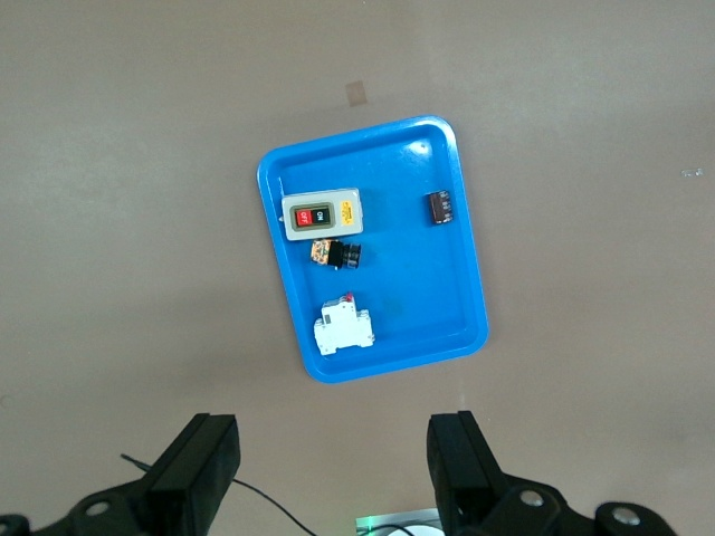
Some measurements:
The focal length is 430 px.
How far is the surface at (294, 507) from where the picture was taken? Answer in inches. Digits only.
27.2
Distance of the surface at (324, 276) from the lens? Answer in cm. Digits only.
61.9
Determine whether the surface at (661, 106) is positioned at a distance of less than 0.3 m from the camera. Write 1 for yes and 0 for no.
0
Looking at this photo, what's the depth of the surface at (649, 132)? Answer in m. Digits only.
0.585
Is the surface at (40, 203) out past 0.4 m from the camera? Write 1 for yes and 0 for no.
1
